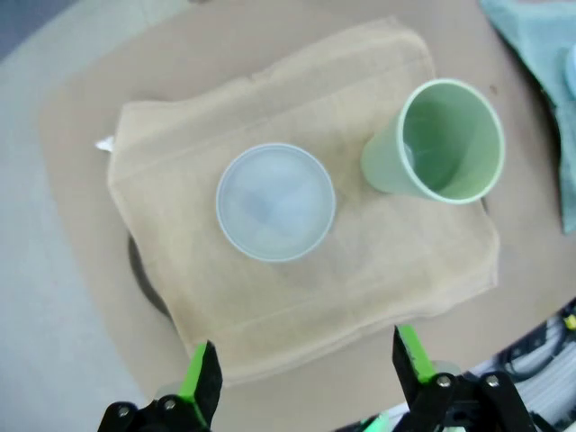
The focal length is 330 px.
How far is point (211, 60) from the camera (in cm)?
34.5
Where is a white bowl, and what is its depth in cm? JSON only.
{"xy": [275, 202], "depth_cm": 33.7}
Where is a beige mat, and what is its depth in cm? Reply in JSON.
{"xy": [342, 270], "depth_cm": 37.6}
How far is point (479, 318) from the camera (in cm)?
41.5
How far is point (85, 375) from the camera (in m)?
0.37
